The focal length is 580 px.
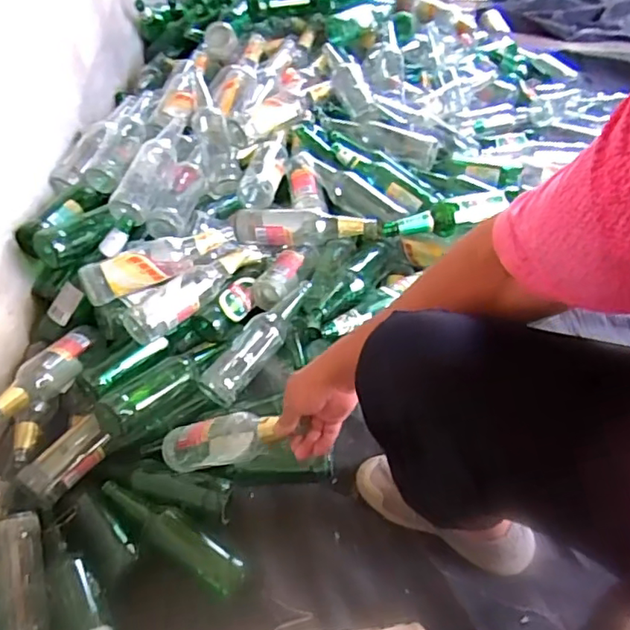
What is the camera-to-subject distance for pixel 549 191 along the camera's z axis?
0.420 m

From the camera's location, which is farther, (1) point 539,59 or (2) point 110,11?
(1) point 539,59

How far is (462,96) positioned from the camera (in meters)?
1.376

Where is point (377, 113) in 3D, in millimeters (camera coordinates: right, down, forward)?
(136, -436, 1271)

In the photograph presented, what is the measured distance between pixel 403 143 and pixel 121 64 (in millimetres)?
759

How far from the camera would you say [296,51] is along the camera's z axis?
1.386 metres

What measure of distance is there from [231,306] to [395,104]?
606 mm

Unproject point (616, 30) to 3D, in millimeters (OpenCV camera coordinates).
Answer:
(931, -876, 1799)

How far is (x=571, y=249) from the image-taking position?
0.392m

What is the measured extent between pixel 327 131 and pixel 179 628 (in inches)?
38.19

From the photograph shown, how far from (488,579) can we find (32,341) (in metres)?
0.876

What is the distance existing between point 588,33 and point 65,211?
1644 millimetres

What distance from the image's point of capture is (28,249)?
105.2 cm

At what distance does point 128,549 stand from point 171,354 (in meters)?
0.356

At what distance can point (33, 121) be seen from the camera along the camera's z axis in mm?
1265

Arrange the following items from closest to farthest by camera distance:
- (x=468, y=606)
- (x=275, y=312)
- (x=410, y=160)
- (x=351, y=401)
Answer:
(x=351, y=401)
(x=468, y=606)
(x=275, y=312)
(x=410, y=160)

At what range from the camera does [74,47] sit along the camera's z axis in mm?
1323

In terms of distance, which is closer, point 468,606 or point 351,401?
point 351,401

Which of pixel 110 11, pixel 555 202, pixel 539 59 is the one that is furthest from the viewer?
pixel 539 59

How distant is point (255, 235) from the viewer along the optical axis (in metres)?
1.137

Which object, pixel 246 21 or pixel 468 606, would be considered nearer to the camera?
pixel 468 606

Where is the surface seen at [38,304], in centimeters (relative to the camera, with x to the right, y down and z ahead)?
(-50.3, -1.7, 106.8)

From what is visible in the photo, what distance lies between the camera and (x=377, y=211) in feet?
3.778
